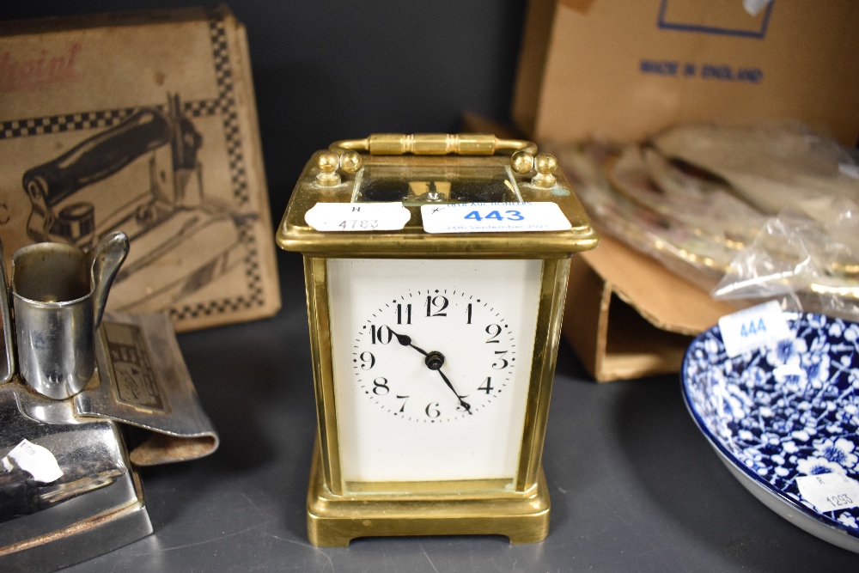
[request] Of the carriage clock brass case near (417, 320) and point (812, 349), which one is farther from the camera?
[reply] Point (812, 349).
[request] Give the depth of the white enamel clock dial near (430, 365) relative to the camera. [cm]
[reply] 32.8cm.
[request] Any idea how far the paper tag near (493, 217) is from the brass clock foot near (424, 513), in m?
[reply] 0.113m.
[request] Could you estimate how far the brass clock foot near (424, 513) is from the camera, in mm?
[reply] 349mm.
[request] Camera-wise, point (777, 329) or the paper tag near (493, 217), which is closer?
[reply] The paper tag near (493, 217).
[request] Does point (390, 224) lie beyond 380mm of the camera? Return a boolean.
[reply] False
